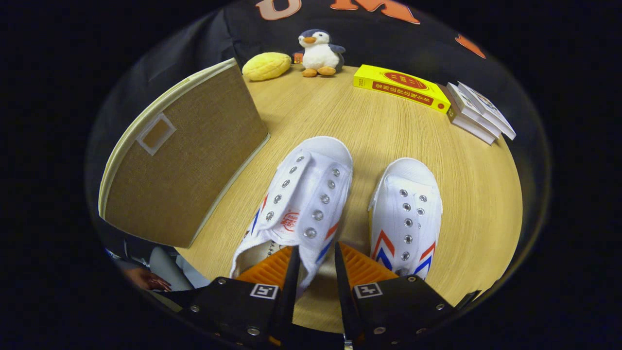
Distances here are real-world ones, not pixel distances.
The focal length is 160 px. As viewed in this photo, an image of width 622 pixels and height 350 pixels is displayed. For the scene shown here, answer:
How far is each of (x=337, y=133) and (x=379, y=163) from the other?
0.09m

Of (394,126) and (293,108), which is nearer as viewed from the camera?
(394,126)

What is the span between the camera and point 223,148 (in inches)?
7.06

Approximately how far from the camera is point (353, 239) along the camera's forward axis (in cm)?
17.7

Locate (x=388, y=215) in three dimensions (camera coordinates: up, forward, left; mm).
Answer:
(-37, 140, -70)

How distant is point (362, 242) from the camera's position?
17.4 centimetres

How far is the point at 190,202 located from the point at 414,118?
0.44 meters

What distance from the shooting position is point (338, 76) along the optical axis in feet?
1.29

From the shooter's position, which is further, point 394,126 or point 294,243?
point 394,126

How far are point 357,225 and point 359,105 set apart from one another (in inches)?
11.17

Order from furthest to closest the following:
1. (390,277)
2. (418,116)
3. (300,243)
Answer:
1. (418,116)
2. (300,243)
3. (390,277)

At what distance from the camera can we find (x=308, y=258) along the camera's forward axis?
115mm

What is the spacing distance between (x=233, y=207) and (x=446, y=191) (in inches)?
13.03

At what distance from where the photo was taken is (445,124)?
0.872 ft

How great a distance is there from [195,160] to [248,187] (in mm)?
98

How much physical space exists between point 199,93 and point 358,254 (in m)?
0.23

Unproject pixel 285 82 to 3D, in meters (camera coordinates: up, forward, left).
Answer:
(0.348, 0.397, 0.096)

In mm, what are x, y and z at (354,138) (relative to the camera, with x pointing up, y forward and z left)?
(83, 255, -65)

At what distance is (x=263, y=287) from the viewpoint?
0.06m

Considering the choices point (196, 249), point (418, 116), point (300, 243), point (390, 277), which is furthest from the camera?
point (418, 116)

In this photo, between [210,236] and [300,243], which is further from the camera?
[210,236]

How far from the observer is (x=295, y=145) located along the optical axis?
0.26 metres

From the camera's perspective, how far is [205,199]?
18.2 cm
